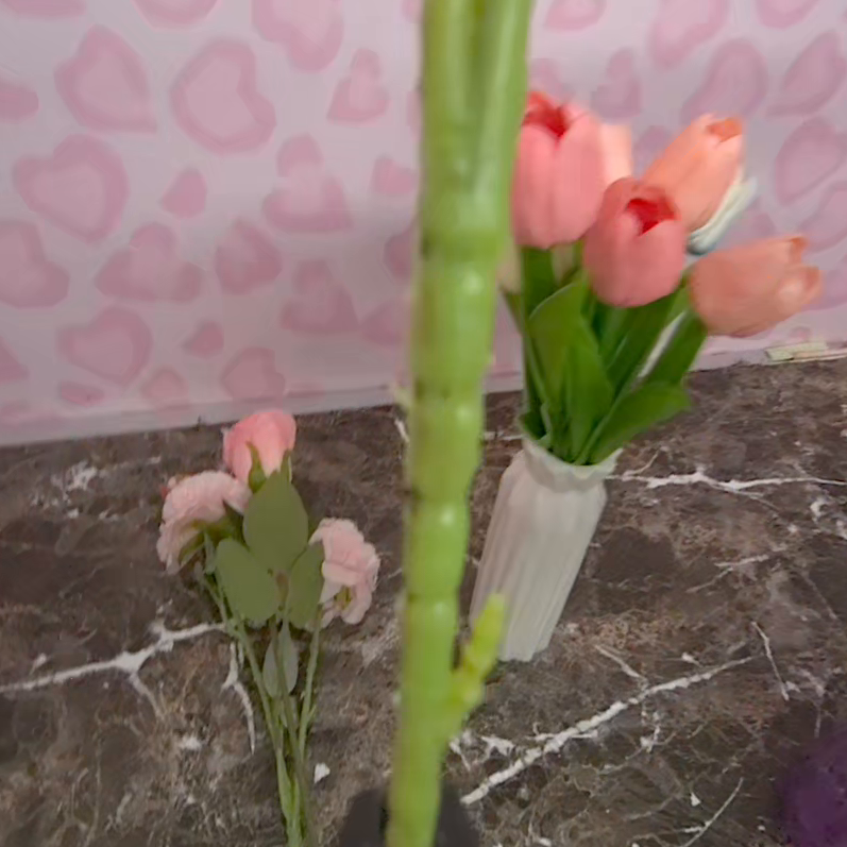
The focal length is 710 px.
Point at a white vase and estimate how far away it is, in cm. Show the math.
Location: (551, 495)
Edge pixels: (487, 536), (581, 562)
Span in pixels = √((581 - 487)² + (562 - 536)²) = 98 px
True span ≈ 5.6 cm
Distance = focal length × true span / span in pixels = 710 × 5.6 / 98 = 40.6 cm
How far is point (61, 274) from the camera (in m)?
0.54
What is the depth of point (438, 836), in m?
0.08
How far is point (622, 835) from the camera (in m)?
0.42
